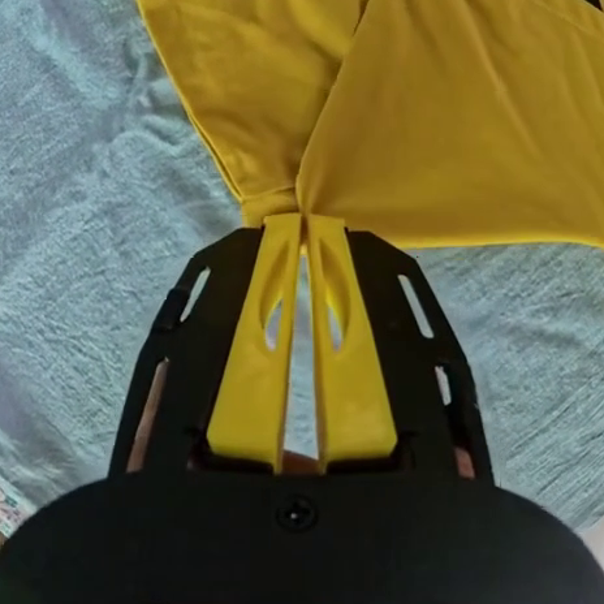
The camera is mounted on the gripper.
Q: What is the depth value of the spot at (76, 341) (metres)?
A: The spot at (76, 341) sits about 0.22 metres away.
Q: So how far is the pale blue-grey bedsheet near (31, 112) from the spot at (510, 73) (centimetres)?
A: approx 31 centimetres
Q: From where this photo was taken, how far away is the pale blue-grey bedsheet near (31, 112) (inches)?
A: That's 7 inches.
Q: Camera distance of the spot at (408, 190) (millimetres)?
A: Looks like 190 millimetres.
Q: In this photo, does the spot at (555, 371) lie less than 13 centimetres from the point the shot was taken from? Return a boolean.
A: False
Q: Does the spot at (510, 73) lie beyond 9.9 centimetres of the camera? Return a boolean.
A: True
